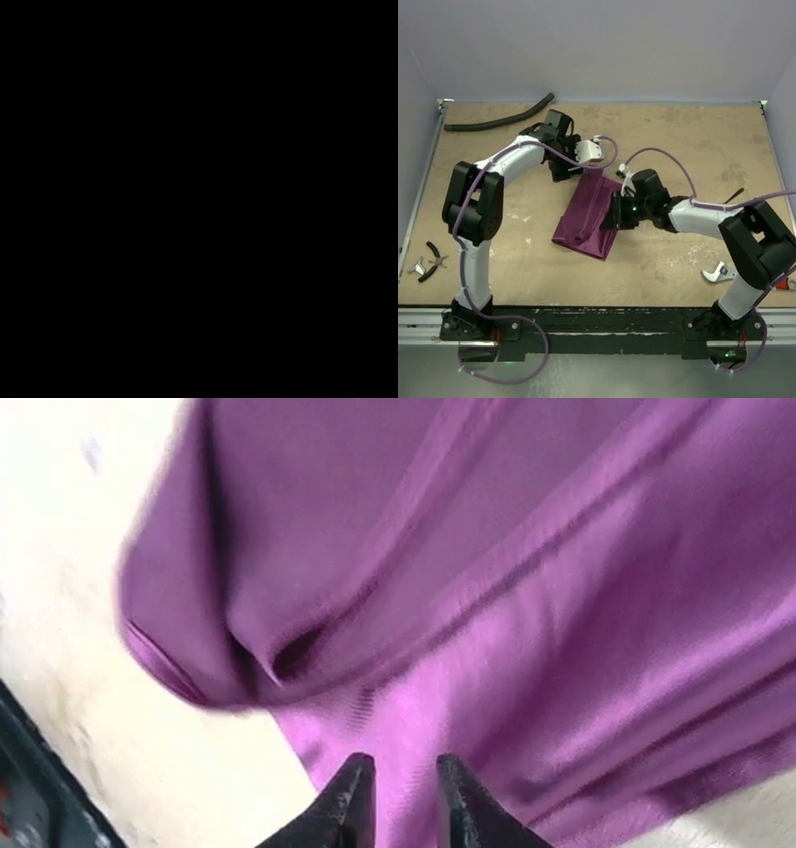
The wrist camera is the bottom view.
The distance between the lens and the napkin at <619, 539> is 14.6 centimetres.
The depth at the surface at <585, 580> is 15.2 centimetres.
The camera is separated from the surface at <291, 731> by 22.5 centimetres.
The straight-line distance between the surface at <25, 694> and the napkin at <619, 539> is 36.0 centimetres.
The Euclidean distance from the surface at <583, 629> to the surface at <291, 731> measures 10.9 centimetres.
The depth at the surface at <347, 540> is 19.3 centimetres.
The range from the camera to the surface at <153, 660> is 20.9 centimetres.
